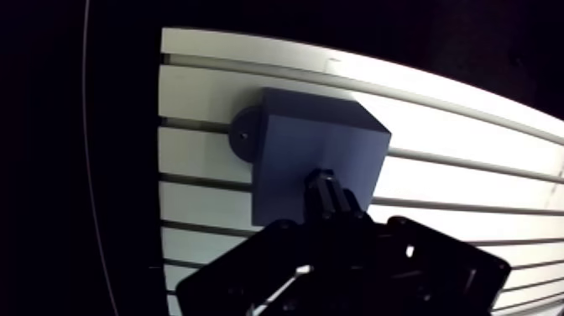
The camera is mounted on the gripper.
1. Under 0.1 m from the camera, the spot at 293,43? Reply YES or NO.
NO.
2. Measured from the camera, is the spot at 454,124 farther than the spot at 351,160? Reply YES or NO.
YES.
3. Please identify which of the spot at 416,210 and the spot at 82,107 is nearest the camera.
The spot at 82,107.
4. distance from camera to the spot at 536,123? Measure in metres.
About 0.258 m.
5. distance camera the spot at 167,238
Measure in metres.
About 0.294 m.
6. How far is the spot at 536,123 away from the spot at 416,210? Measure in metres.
About 0.173 m.
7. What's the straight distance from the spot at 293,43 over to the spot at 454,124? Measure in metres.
About 0.162 m.
